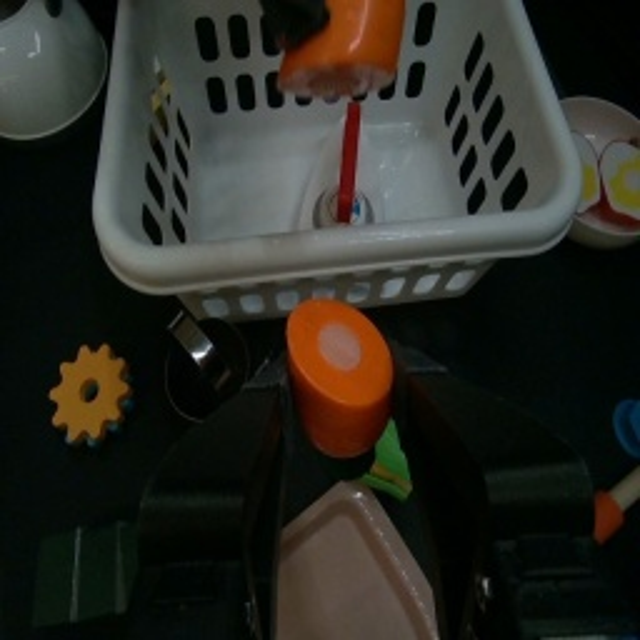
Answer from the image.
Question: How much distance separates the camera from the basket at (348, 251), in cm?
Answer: about 20.3 centimetres

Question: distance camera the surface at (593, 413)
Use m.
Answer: about 0.285 metres

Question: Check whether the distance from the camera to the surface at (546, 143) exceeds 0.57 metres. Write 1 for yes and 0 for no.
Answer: 0

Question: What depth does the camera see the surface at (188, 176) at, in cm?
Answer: about 32.1 centimetres

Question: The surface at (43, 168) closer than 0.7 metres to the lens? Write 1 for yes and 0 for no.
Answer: 1

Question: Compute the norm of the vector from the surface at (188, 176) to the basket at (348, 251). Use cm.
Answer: about 18.1 centimetres

